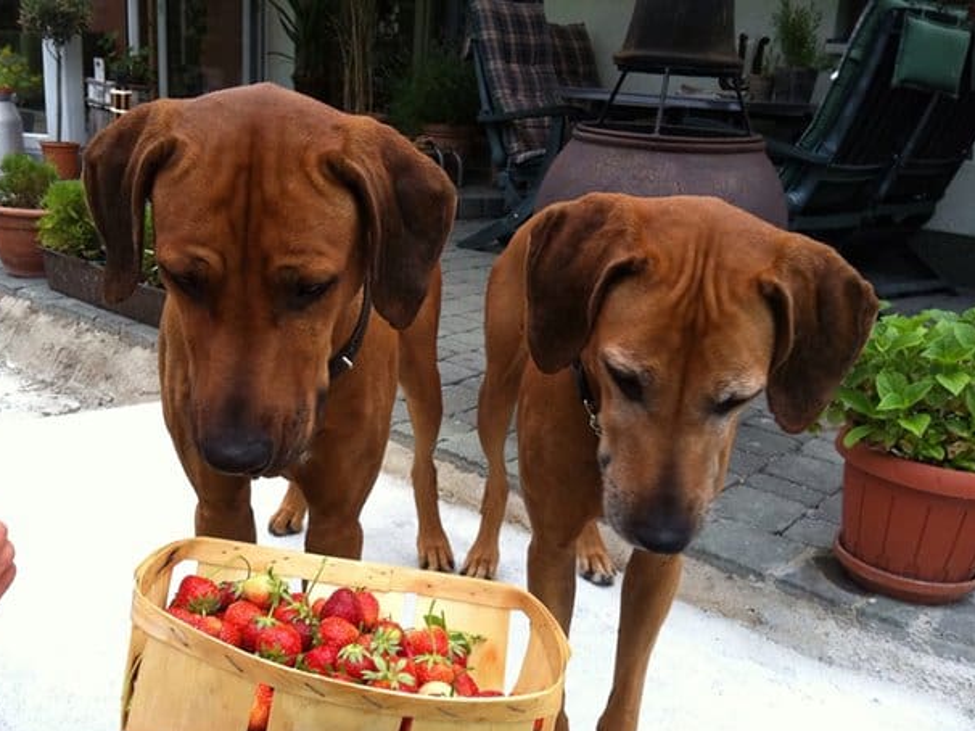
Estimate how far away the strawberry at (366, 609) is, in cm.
79.3
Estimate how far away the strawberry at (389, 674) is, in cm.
72.1
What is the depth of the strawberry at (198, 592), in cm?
78.9
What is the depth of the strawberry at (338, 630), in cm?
75.0
